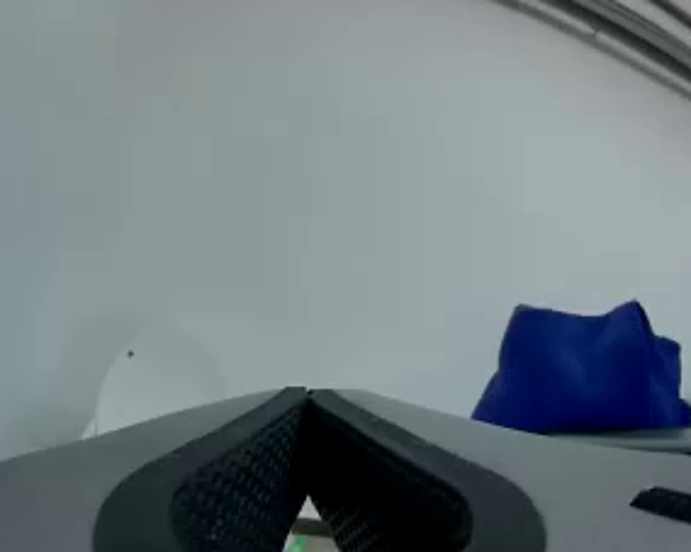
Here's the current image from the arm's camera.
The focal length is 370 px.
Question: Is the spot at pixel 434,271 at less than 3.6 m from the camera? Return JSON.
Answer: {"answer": true}

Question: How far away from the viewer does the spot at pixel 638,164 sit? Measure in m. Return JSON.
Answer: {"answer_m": 1.659}

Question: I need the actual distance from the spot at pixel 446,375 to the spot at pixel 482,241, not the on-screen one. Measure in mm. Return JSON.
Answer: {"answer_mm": 563}

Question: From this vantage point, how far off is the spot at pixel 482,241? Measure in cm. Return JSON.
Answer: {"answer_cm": 149.7}

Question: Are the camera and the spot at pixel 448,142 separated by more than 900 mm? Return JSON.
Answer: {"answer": true}

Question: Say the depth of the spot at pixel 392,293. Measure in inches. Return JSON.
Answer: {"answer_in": 56.5}

